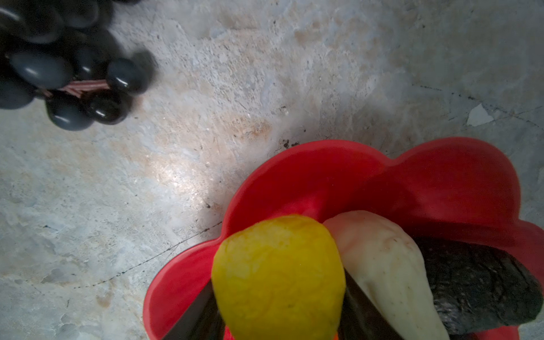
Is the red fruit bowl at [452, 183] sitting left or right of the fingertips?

Right.

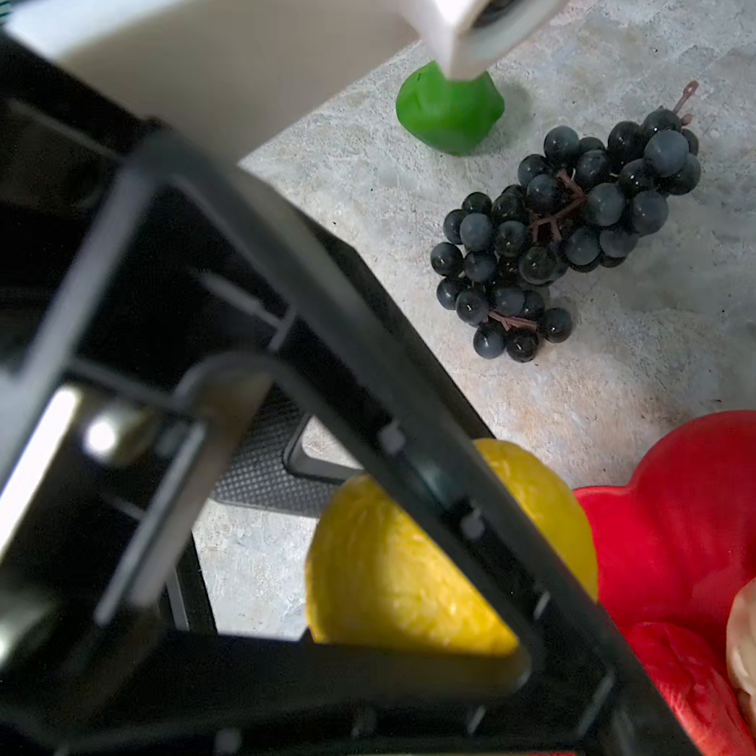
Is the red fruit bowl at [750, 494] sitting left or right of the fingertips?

Right.

